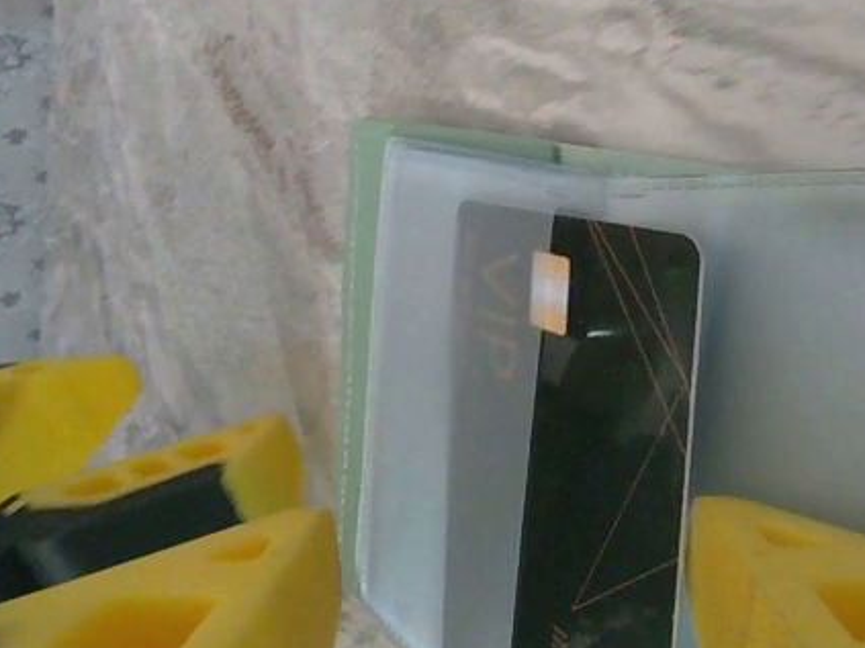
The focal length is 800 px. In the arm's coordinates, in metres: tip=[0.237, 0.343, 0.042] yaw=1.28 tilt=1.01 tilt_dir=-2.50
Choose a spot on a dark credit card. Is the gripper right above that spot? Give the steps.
Dark credit card: pixel (612, 291)
Where the gripper would land: (631, 514)
Error right in the image ≈ -0.003 m
Error up in the image ≈ 0.030 m
Image right, in the arm's axes = (cos(yaw), sin(yaw)) = (cos(1.28), sin(1.28)) = (0.287, 0.958)
Image up, in the arm's axes = (-sin(yaw), cos(yaw)) = (-0.958, 0.287)
Move = error right · image right + error up · image up = -0.003 · (0.287, 0.958) + 0.030 · (-0.958, 0.287) = (-0.030, 0.006) m
Target = tip + move = (0.237, 0.343) + (-0.030, 0.006) = (0.207, 0.349) m
Length of the move = √((-0.030)² + 0.006²) = 0.031 m
Lined up (within 0.02 m)? 0.031 ≥ 0.02, so no
